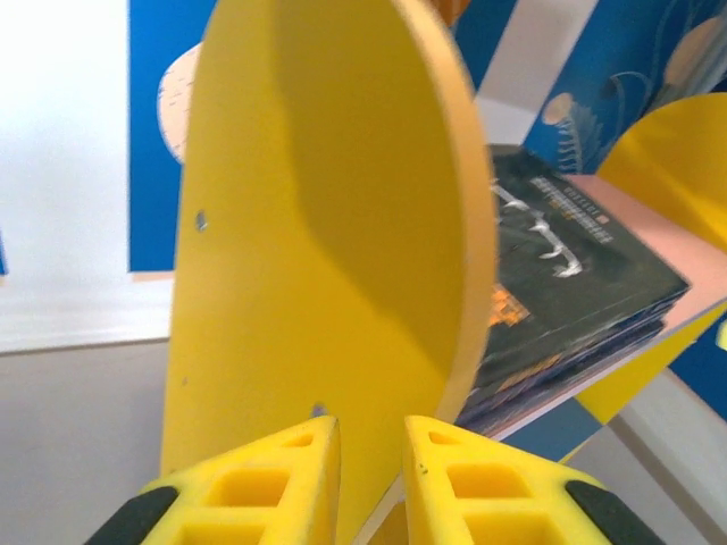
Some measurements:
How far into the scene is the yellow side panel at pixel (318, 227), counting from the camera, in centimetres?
14.6 cm
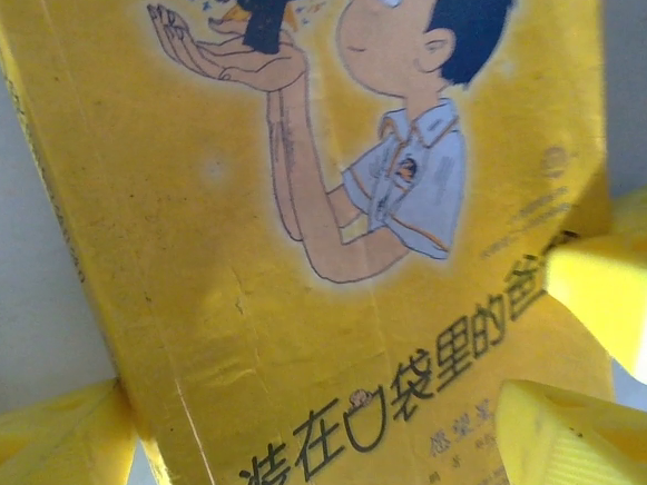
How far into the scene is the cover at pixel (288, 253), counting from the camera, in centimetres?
9.6 cm
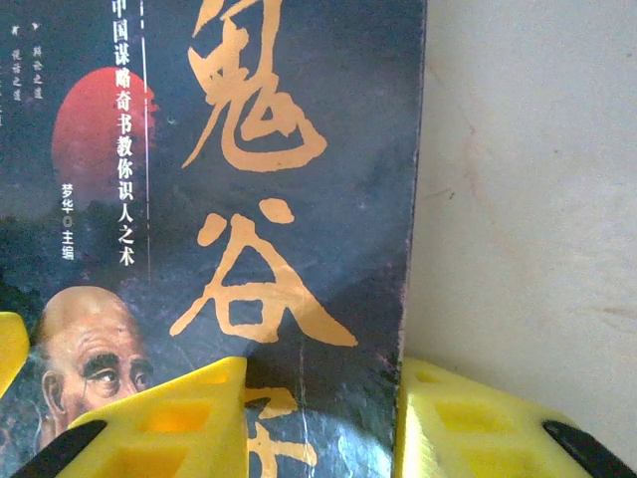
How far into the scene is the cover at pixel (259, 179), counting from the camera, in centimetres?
8.8 cm
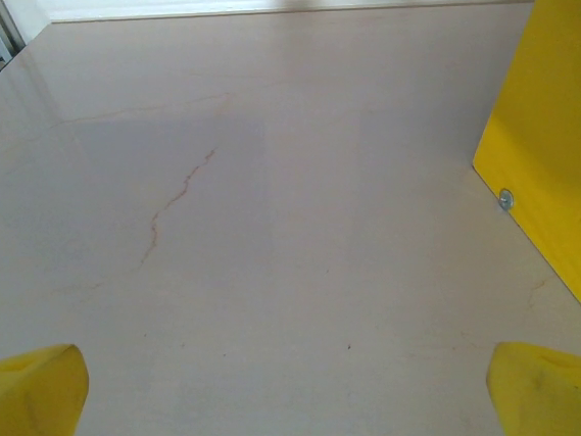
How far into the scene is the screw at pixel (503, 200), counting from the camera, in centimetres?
21.3 cm
